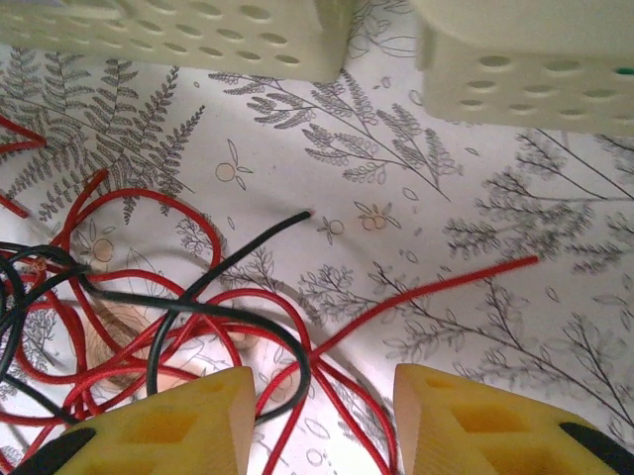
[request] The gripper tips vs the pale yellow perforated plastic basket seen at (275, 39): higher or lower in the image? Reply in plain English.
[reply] The gripper tips are lower in the image.
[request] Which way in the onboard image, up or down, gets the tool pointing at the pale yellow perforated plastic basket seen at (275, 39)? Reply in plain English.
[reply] Up, in the camera frame.
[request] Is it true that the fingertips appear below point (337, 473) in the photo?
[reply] No.
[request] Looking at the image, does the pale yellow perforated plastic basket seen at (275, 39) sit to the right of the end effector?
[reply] No.
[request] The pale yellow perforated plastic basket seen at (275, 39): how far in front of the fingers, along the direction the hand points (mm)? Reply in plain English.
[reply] 65 mm or so.
